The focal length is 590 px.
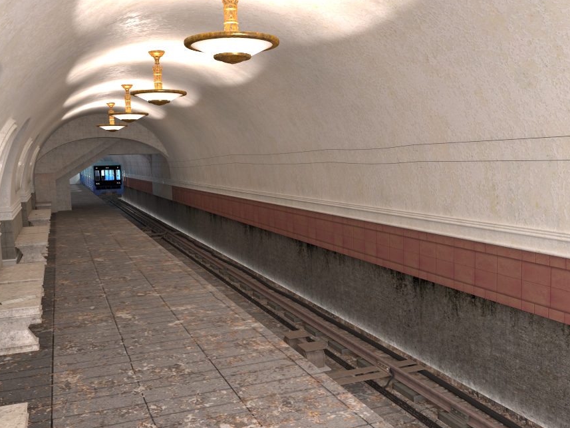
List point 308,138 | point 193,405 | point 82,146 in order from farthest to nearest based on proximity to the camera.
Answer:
point 82,146 → point 308,138 → point 193,405

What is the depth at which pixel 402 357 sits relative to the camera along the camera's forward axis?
8.69m

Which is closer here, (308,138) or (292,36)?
(292,36)

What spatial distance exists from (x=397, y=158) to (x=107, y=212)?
18258mm

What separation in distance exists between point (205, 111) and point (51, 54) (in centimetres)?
882

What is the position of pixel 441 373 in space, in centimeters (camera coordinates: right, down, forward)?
(215, 219, 804)

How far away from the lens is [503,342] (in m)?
6.95

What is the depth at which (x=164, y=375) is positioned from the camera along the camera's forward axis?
5.64 m

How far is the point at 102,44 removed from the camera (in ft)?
28.7

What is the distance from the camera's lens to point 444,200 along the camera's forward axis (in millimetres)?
7659

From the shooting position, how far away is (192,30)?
357 inches

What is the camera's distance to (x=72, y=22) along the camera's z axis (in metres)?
6.09

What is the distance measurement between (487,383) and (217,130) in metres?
10.8

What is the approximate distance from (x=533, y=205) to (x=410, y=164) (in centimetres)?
226

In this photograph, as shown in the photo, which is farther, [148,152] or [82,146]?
[148,152]

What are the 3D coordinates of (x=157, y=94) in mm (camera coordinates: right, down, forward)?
(-2246, -2093, 10449)

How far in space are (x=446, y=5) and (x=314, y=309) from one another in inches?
283

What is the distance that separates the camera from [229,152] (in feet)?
53.7

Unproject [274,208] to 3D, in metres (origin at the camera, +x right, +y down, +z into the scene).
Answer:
(-0.25, -0.12, 13.87)

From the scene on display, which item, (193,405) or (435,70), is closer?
(193,405)

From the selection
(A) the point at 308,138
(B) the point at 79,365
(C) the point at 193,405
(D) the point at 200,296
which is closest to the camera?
(C) the point at 193,405

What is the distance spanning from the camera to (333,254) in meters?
11.2

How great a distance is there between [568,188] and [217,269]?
11.9 metres
